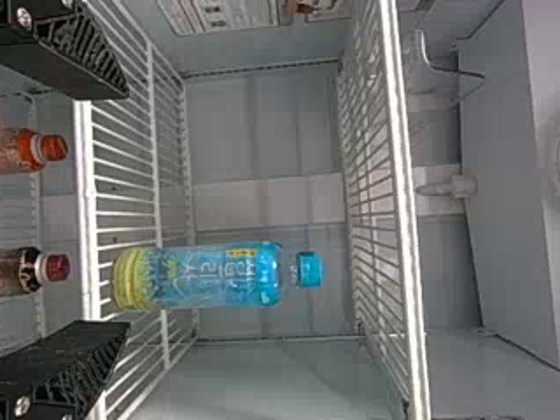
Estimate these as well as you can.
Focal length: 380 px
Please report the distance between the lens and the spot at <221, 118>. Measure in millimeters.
685 millimetres.

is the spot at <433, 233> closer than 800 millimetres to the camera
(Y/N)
Y.

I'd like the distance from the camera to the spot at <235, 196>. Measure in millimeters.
670 millimetres.

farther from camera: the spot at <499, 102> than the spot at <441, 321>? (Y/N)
N.

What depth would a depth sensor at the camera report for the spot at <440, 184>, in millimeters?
620 millimetres.

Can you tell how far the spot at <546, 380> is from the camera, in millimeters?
431 millimetres.

